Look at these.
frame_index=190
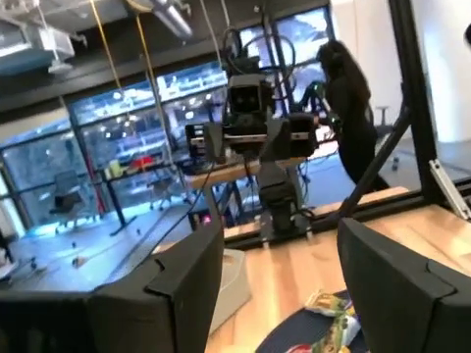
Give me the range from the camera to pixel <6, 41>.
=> 12.7 ft
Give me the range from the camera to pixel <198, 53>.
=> 14.5 ft
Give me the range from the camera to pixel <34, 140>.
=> 15.7 ft
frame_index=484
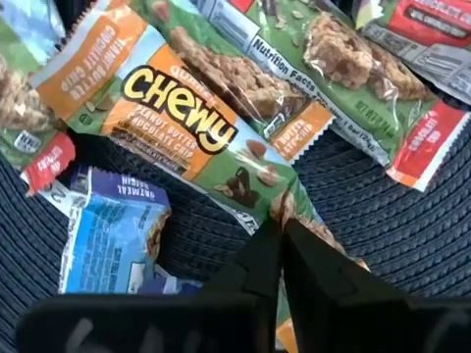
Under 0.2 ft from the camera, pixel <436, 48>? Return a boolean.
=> false
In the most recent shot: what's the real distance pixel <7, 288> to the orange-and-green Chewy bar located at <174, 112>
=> 0.4 ft
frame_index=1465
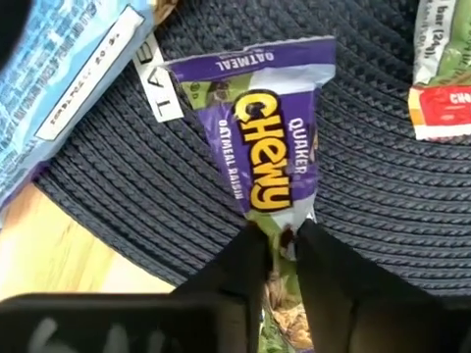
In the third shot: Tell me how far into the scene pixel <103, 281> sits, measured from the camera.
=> 0.5 ft
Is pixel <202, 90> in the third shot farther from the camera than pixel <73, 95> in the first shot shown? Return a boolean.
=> false
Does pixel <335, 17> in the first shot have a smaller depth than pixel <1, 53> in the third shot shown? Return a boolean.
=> false
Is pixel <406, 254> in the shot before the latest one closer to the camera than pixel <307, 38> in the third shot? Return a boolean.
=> false
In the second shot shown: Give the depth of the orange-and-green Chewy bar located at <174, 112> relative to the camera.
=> 0.3 ft
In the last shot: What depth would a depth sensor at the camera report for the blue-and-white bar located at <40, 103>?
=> 0.3 ft
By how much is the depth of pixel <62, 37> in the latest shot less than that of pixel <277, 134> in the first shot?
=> 1.1 ft
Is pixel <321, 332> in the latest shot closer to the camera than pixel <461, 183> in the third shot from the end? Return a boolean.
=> true
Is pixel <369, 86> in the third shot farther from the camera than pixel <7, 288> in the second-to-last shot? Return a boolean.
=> false
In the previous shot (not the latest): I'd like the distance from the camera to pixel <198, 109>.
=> 0.3 ft
